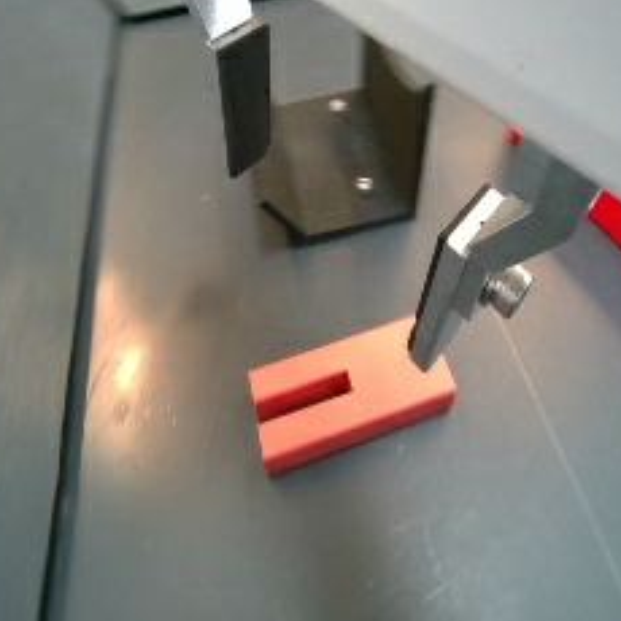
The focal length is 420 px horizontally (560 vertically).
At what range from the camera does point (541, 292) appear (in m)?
0.259

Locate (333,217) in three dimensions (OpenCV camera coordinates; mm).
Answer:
(15, -47, 288)

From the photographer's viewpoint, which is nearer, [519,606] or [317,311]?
[519,606]

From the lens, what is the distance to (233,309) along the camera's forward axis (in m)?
0.264

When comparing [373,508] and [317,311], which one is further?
[317,311]

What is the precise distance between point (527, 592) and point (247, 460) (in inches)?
5.36

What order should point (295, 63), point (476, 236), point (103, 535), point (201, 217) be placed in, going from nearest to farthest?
point (476, 236) < point (103, 535) < point (201, 217) < point (295, 63)

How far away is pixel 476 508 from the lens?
201 mm

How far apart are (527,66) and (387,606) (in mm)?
172

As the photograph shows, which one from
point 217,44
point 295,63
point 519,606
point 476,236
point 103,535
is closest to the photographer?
point 476,236

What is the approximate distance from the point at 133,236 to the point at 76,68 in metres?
0.155

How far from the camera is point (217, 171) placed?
32.8 centimetres

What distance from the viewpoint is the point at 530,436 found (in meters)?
0.217

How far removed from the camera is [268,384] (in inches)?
8.63

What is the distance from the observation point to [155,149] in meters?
0.344

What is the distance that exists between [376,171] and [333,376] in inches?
5.41

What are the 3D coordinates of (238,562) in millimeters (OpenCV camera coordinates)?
(-33, 88, 193)

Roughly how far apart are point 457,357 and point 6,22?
1.261ft

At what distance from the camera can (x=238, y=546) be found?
19.6 centimetres

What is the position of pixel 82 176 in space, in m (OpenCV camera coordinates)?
(-0.169, -0.074, 0.308)

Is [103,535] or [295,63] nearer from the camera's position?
[103,535]

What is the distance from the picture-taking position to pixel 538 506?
20.0 centimetres

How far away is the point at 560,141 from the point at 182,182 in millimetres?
298
